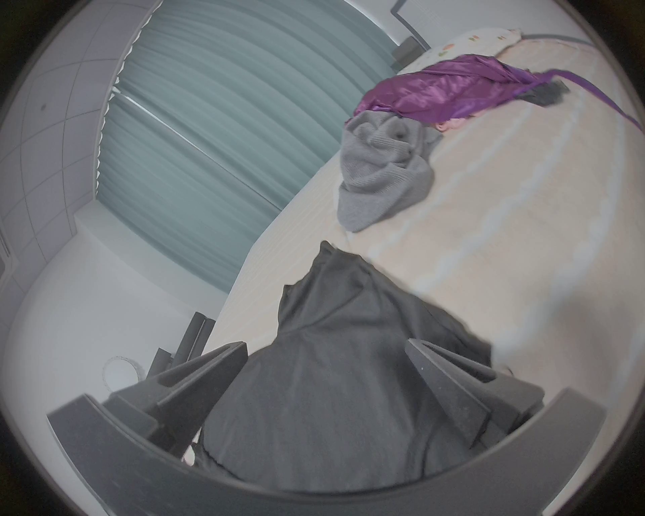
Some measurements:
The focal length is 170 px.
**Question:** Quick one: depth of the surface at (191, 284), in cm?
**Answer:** 206.8cm, roughly.

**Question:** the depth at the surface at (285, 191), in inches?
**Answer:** Maybe 56.6in.

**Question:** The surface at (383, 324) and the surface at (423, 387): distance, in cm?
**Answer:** I get 6.2cm.

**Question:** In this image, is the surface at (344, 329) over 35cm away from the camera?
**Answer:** No.

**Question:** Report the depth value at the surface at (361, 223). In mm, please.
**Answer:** Depth: 252mm.

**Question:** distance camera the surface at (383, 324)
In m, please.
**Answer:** It's roughly 0.142m from the lens.

